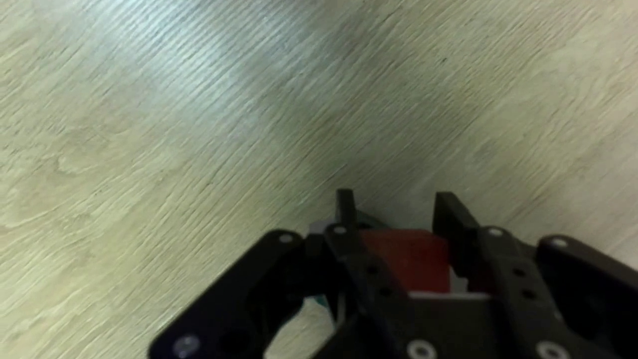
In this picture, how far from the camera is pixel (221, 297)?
I'd estimate 3.6 inches.
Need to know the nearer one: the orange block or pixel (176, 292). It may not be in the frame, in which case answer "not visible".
The nearer one is the orange block.
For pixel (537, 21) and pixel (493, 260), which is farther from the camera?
That's pixel (537, 21).
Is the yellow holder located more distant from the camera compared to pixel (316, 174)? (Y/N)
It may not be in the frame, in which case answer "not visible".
not visible
